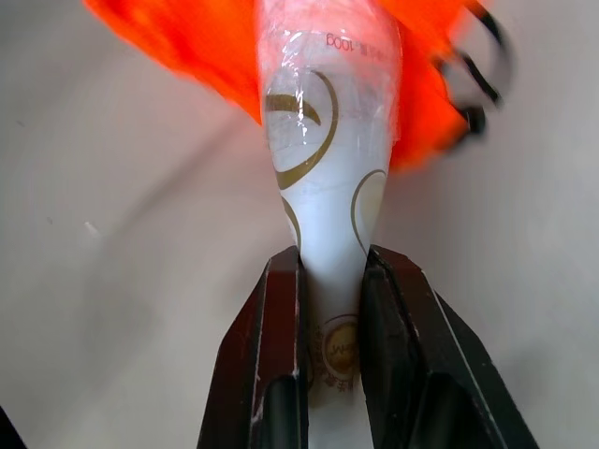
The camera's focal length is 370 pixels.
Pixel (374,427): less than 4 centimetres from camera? Nope
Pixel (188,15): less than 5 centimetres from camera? Nope
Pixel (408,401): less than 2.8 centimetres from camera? Nope
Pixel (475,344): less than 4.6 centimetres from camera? Nope
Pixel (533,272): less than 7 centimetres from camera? Nope
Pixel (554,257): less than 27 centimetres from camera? Yep
